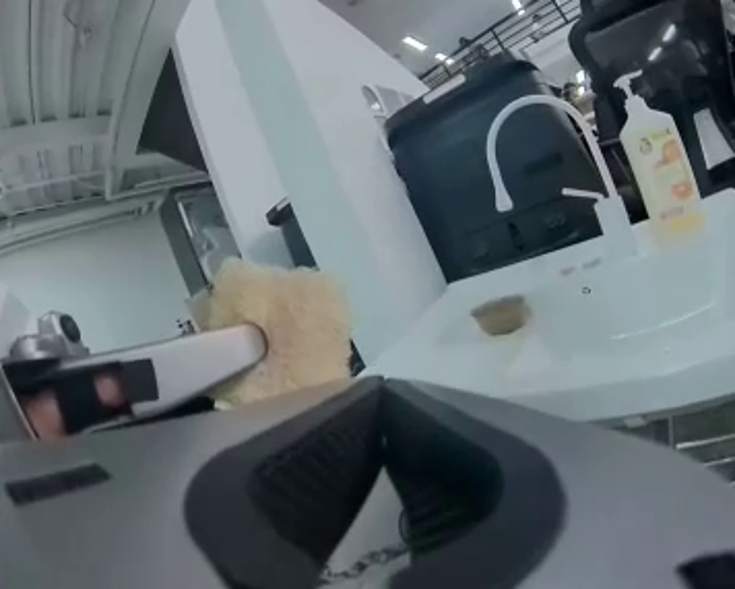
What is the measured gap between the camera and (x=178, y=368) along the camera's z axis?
13.6cm

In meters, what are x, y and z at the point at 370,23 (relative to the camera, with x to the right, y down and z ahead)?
(-0.033, -5.074, 4.550)

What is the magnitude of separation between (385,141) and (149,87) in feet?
6.91

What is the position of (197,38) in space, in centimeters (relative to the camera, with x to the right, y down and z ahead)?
(-112.0, -153.3, 142.6)

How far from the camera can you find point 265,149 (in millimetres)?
1684

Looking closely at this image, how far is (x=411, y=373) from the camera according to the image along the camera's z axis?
1.816 ft

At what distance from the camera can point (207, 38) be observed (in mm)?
1472

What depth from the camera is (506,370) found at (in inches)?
18.43

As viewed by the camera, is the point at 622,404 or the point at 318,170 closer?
the point at 622,404

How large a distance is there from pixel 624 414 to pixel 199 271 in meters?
2.61

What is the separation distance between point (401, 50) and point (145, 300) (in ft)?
19.98

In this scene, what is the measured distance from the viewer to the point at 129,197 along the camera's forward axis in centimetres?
302.4

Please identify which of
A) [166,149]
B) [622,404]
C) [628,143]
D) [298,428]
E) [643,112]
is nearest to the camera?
[298,428]

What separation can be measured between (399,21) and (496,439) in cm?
681.5

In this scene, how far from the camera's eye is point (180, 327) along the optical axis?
199.4 cm

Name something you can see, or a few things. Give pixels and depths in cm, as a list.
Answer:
- sponge (277, 331): 17.9 cm

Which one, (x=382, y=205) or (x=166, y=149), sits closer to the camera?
(x=382, y=205)

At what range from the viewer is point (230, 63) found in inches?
61.81
